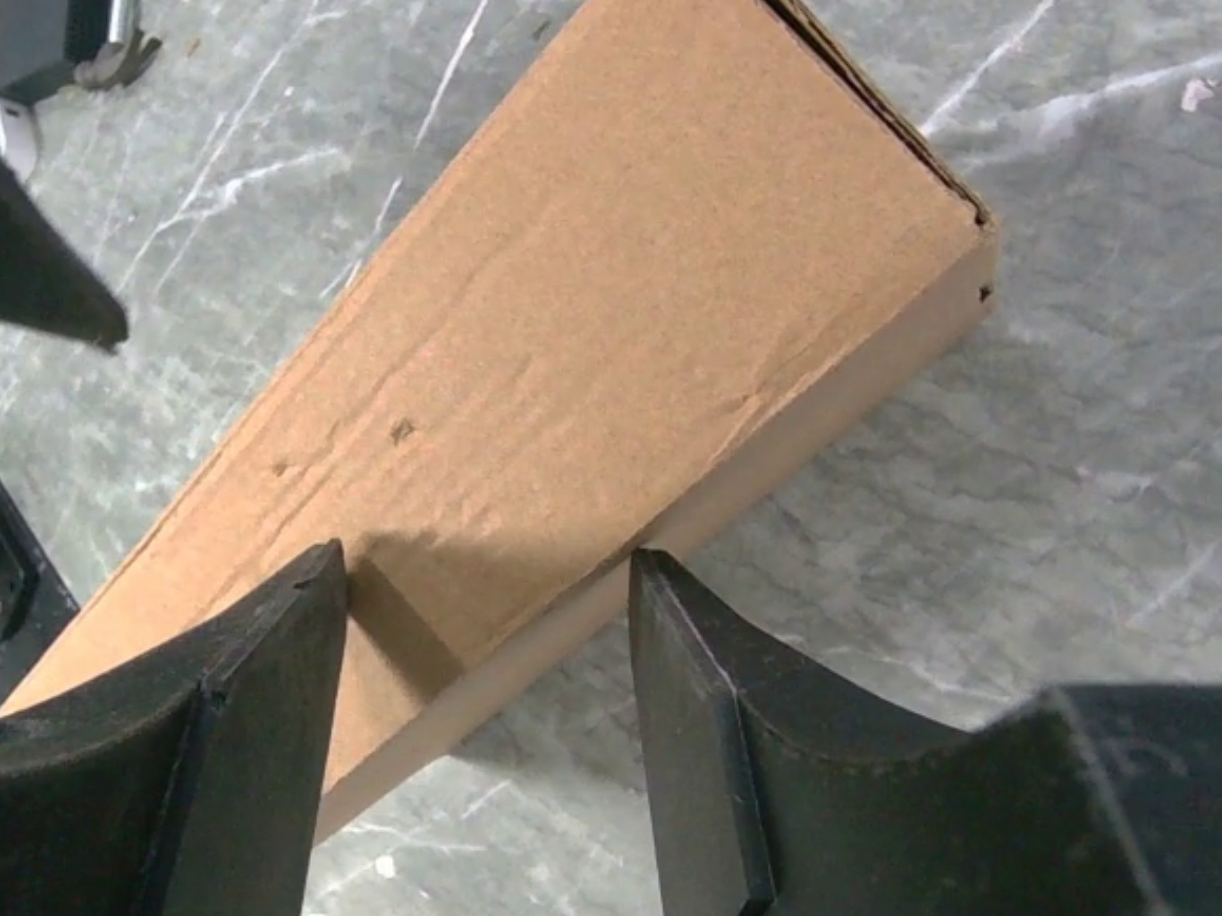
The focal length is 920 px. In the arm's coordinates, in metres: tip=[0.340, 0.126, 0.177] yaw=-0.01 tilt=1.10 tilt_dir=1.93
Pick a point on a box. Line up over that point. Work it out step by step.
Box: at (689, 258)
Where the gripper would land: (494, 568)
Error right in the picture ≈ 0.040 m
Error up in the picture ≈ 0.042 m
Picture right, in the arm's axes = (cos(yaw), sin(yaw)) = (cos(-0.01), sin(-0.01)) = (1.000, -0.010)
Picture up, in the arm's axes = (-sin(yaw), cos(yaw)) = (0.010, 1.000)
Move = error right × picture right + error up × picture up = 0.040 × (1.000, -0.010) + 0.042 × (0.010, 1.000) = (0.040, 0.042) m
Goal = tip + move = (0.340, 0.126) + (0.040, 0.042) = (0.380, 0.168) m
Length of the move = √(0.040² + 0.042²) = 0.058 m
Lined up before moving (within 0.02 m)? 0.058 ≥ 0.02, so no
